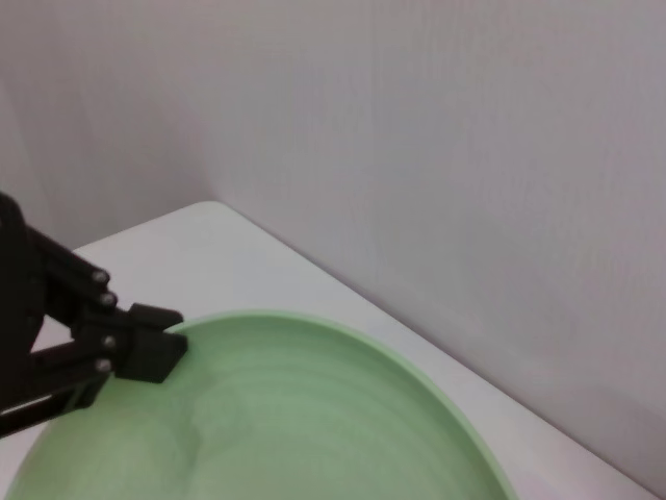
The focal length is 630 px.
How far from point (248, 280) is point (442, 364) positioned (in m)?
0.21

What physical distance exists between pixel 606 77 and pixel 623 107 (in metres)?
0.02

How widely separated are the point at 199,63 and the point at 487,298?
34.2 cm

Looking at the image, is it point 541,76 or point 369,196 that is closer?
point 541,76

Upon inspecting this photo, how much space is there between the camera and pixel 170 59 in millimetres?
622

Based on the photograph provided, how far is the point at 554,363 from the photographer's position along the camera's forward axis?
1.450 ft

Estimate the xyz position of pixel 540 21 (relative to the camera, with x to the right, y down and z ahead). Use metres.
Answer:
(0.106, -0.122, 0.337)

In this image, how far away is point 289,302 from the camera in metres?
0.59

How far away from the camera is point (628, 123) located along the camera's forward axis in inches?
12.92

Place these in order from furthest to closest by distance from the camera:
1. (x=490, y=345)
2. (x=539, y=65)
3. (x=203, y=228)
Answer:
(x=203, y=228) > (x=490, y=345) > (x=539, y=65)

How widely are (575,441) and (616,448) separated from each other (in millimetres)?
30

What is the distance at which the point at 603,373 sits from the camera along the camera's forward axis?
0.41 metres

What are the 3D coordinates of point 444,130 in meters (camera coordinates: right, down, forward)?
(0.070, -0.080, 0.419)

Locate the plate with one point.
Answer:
(292, 418)

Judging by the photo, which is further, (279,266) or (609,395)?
(279,266)

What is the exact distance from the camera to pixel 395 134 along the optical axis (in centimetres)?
45.5

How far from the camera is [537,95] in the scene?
1.175 ft

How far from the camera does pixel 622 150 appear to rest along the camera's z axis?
13.24 inches
